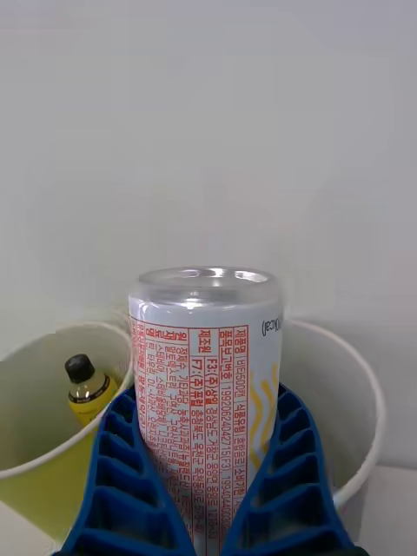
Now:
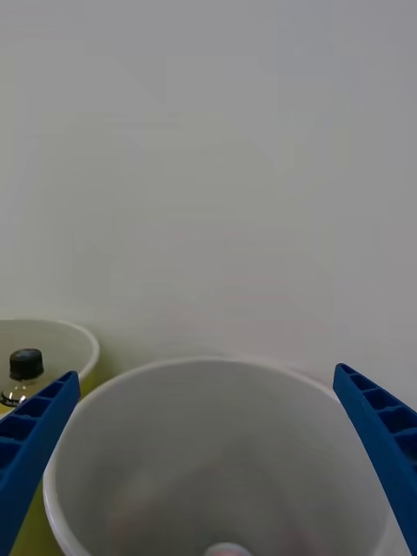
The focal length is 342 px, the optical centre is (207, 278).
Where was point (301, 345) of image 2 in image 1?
[291, 293]
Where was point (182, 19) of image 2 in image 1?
[98, 18]
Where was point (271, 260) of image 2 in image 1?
[250, 234]
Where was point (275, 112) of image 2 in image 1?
[218, 99]
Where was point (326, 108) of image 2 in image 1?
[264, 86]
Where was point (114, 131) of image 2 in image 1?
[73, 149]
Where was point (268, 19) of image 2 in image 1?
[184, 3]
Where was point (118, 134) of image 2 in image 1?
[78, 151]
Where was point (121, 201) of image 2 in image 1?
[104, 213]
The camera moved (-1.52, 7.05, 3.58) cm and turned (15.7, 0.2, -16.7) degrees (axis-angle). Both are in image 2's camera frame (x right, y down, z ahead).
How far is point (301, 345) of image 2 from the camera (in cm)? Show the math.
Match in image 1: (291, 293)
Lens distortion: small
Without the rotation = (291, 293) rotated by (-15.7, -0.2, 16.7) degrees = (272, 415)
Shift in y = 415 − 345 = 70 px
Pixels from centre = 415 − 278 = 137 px
Depth = (focal length × move down − pixels from centre × move ahead) / shift = (342 × 7.05 − 137 × 3.58) / 70 = (2411.1 − 490.46) / 70 = 1920.64 / 70 = 27.4 cm
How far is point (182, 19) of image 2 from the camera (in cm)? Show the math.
Match in image 1: (98, 18)
Lens distortion: too large to triangulate
Estimated depth ≈ 27.4 cm
